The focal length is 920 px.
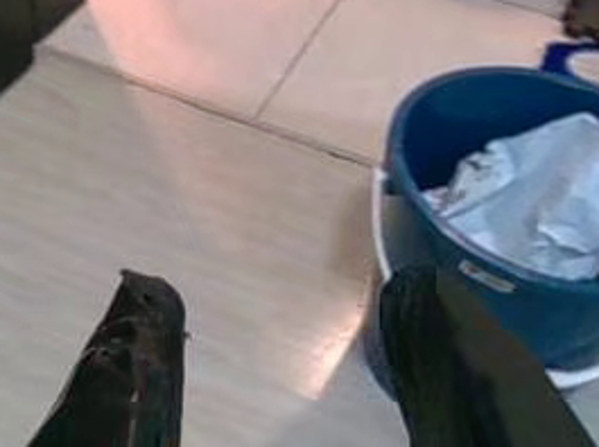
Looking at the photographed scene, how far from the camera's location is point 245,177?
124.4 centimetres

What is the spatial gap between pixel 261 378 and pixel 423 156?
29.5 centimetres

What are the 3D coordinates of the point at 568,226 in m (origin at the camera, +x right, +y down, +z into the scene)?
(0.255, 0.005, 0.939)

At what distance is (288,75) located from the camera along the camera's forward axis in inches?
55.65

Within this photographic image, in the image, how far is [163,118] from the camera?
1304 millimetres

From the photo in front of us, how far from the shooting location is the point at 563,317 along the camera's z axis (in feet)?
2.637

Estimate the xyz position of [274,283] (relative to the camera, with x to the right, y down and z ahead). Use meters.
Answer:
(-0.032, 0.073, 1.120)

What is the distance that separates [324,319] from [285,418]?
144mm

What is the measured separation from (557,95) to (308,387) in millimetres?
394

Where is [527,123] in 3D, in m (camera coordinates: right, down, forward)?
(0.228, -0.101, 0.986)

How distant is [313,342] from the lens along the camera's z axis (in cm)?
106.8

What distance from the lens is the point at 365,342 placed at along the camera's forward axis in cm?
107.4

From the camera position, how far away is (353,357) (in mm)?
1060

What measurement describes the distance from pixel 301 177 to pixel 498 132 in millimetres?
336

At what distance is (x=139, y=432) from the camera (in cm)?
7.6

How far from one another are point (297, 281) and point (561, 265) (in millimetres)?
317

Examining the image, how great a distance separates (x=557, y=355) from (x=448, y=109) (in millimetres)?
258

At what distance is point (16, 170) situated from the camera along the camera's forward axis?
1.194 m
